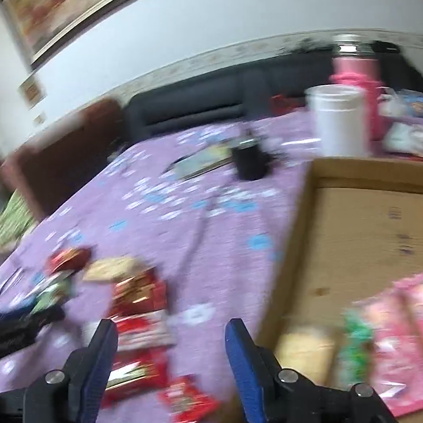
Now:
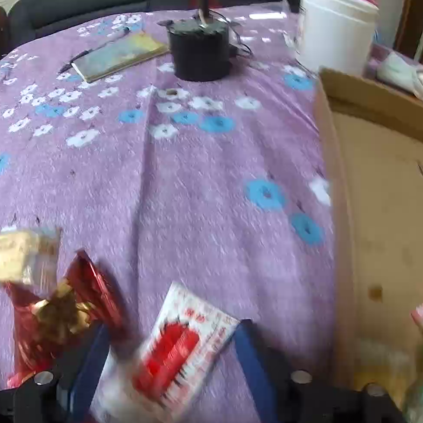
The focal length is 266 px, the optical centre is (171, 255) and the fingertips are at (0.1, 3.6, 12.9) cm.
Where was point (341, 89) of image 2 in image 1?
[327, 170]
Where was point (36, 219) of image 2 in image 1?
[136, 255]
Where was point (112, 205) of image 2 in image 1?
[178, 248]
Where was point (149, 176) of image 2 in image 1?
[202, 235]
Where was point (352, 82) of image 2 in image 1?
[334, 163]
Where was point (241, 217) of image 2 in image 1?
[242, 253]
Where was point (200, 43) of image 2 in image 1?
[244, 153]
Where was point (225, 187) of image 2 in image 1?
[238, 240]
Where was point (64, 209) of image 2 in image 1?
[152, 251]
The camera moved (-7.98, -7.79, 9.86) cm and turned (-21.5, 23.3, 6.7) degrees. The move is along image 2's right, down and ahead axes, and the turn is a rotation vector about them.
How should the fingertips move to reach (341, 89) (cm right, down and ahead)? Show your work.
Same point in image 1: (327, 170)
Lens distortion: too large to triangulate
Depth ≈ 14.8 cm
Right of the camera ≈ 13.5 cm
Down from the camera ≈ -13.2 cm
From the fingertips = (right, down, depth) − fingertips = (13.5, -13.2, 14.8) − (0.1, 3.6, 12.9) = (13.4, -16.8, 1.9) cm
Is that point where the fingertips would close? no
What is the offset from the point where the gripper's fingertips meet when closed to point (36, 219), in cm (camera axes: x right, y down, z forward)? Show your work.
Same point in image 1: (136, 255)
Lens distortion: large, but it mostly cancels out here
Without the rotation = (136, 255) rotated by (21.5, -23.3, -6.7) degrees = (-3, 153)
Shift in y = 153 − 219 = -66 px
Pixels from centre = 153 − 255 = -102 px
Depth = (focal length × move down − pixels from centre × move ahead) / shift = (266 × (-7.79) − (-102) × 9.86) / (-66) = (-2072.14 − (-1005.72)) / (-66) = -1066.42 / (-66) = 16.2 cm
Right of the camera ≈ -9.1 cm
Down from the camera ≈ -2.4 cm
From the fingertips = (right, down, depth) − fingertips = (-9.1, -2.4, 16.2) − (0.1, 3.6, 12.9) = (-9.2, -6.0, 3.3) cm
Is that point where the fingertips would close? no
